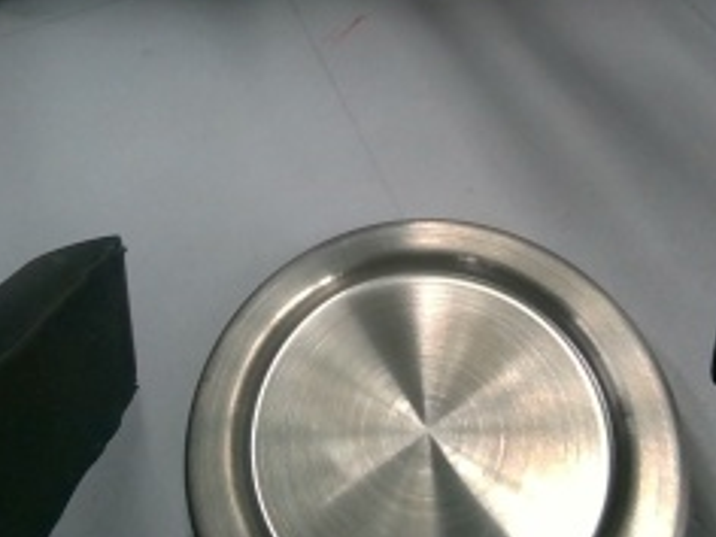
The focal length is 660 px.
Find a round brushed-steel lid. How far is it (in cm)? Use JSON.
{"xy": [432, 423], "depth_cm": 9.8}
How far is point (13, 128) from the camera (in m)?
0.16
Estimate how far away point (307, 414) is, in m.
0.10
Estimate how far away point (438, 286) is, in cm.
10.9
